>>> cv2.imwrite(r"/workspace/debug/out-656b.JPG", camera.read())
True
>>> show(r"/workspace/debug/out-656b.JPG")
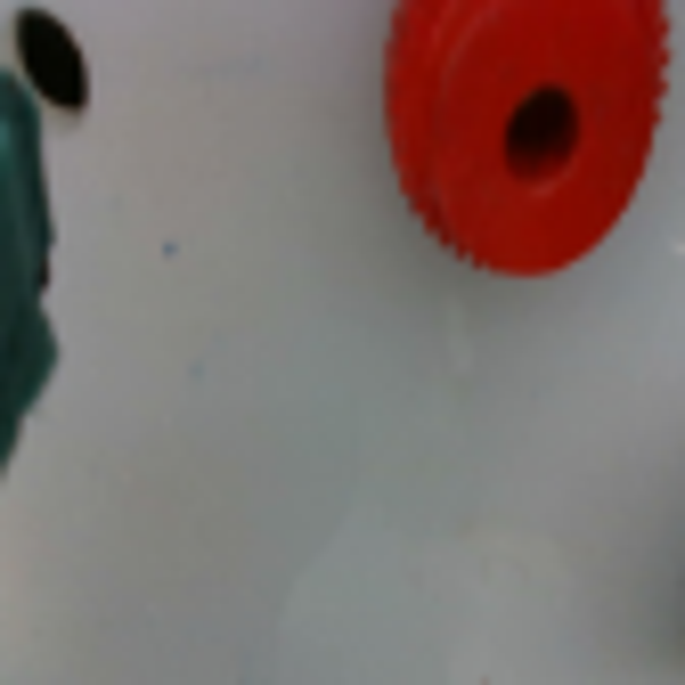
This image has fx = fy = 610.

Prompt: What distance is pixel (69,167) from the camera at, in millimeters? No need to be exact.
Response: 173 mm.

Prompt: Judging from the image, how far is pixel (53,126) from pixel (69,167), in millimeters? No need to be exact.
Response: 14 mm.

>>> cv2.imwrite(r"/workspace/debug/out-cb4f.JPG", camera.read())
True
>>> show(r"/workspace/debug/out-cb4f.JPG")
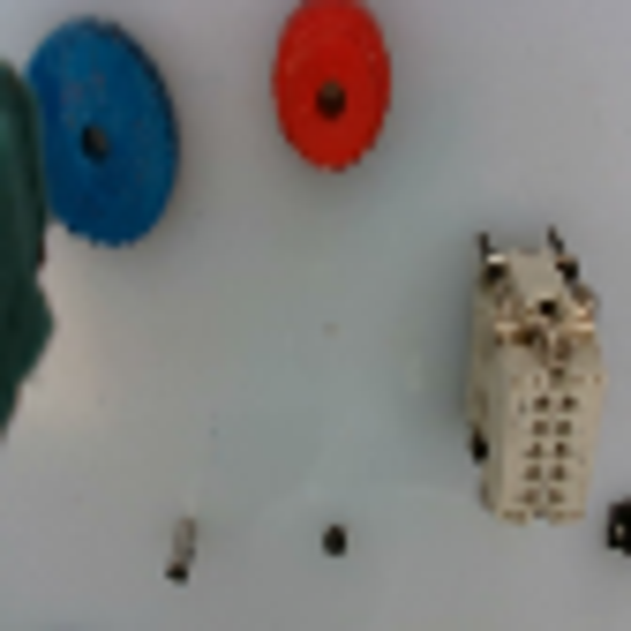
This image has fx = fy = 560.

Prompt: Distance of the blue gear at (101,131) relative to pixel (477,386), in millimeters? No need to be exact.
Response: 153 mm.

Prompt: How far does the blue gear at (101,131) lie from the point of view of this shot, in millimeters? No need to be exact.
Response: 178 mm.

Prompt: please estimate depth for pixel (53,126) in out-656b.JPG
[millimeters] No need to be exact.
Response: 170 mm.

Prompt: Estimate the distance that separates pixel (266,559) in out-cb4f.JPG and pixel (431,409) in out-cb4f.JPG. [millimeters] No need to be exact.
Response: 107 mm.

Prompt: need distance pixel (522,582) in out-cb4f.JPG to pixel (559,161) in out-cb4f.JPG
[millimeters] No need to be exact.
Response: 188 mm.

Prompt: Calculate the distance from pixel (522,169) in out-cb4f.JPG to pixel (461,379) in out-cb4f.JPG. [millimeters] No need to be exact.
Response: 82 mm.

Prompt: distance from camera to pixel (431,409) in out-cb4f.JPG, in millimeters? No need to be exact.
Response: 219 mm.

